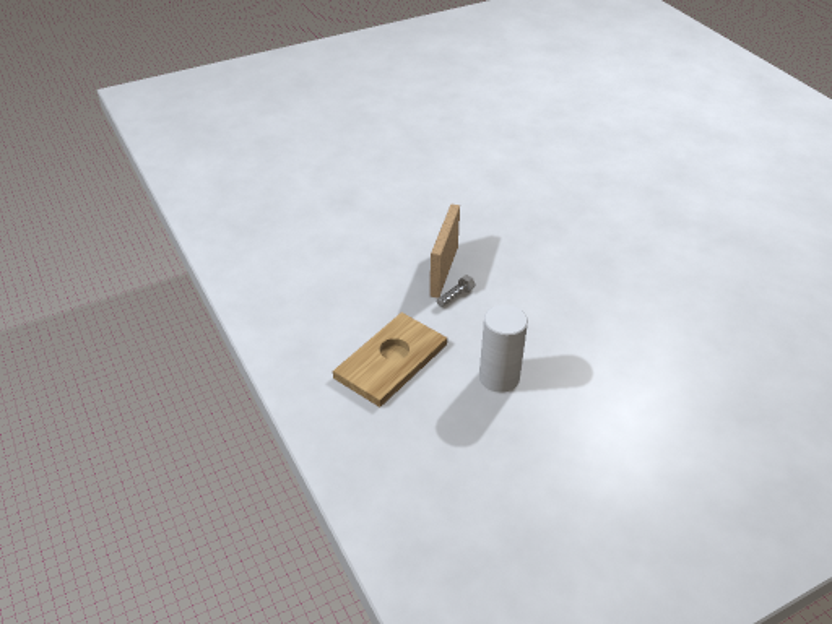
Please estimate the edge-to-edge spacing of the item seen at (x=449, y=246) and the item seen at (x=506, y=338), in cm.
10.2
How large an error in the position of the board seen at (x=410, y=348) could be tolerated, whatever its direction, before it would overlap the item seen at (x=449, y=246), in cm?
4.4
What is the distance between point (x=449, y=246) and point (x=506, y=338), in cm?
17.3
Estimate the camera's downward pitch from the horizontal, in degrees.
44
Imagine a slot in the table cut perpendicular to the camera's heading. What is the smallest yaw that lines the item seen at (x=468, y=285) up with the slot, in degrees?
46
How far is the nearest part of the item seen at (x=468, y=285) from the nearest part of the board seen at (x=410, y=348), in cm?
3.6
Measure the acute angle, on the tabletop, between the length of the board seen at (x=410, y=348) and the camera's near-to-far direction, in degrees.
38
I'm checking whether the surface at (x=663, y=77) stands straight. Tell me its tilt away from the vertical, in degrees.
90
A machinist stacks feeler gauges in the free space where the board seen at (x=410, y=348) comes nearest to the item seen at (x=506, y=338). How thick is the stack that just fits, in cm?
4.5
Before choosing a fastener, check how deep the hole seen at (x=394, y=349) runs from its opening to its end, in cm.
1.0
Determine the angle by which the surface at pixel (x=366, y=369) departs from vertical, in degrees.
90
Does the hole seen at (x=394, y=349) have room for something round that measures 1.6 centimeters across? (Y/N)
Y
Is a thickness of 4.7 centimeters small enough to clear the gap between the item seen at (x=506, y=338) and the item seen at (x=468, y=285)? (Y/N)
Y
